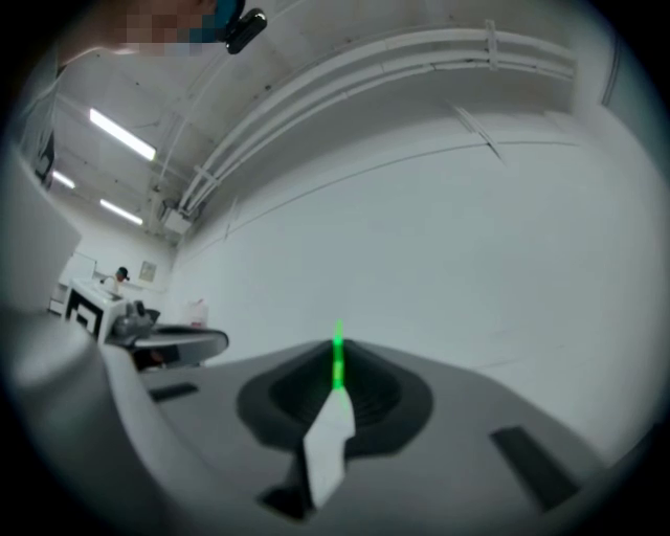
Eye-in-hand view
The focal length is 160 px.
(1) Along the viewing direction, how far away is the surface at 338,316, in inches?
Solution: 27.3 in.
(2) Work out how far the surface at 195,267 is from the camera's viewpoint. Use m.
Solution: 2.007 m.
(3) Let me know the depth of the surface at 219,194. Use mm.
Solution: 2645 mm.
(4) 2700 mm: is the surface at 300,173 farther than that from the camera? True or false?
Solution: False.
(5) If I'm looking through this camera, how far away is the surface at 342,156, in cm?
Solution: 108.8 cm.
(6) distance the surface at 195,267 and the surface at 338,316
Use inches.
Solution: 103.1 in.
